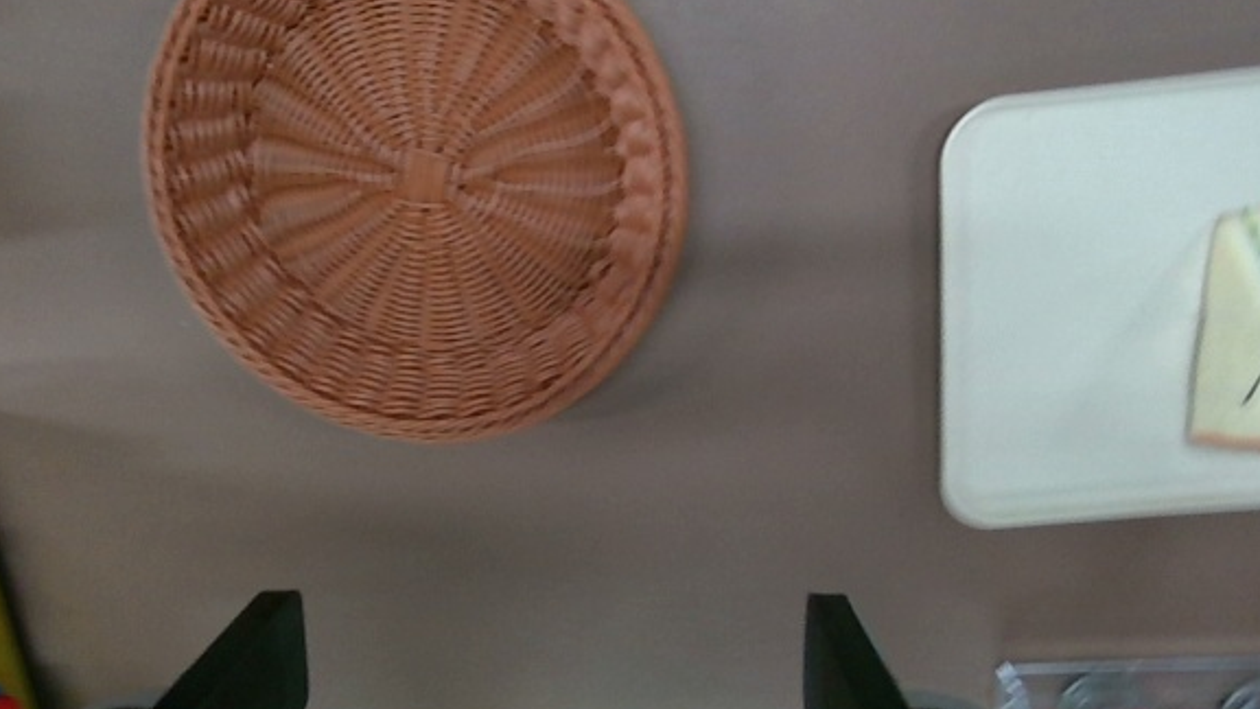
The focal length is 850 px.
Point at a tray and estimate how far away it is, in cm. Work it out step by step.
Position in the image: (1057, 300)
Edge pixels: (1129, 84), (1129, 515)
Apparent span = 515 - 84 = 431 px
Real span: about 27.0 cm
Depth = focal length * real span / apparent span = 850 * 27.0 / 431 = 53.2 cm
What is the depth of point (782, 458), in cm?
54.7
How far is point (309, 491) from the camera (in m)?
0.571
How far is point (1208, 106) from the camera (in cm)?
46.8
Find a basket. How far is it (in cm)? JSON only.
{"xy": [418, 156], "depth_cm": 48.2}
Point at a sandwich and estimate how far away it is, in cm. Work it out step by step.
Position in the image: (1258, 333)
Edge pixels: (1252, 208), (1252, 447)
Apparent span = 447 - 208 = 239 px
Real span: about 14.7 cm
Depth = focal length * real span / apparent span = 850 * 14.7 / 239 = 52.3 cm
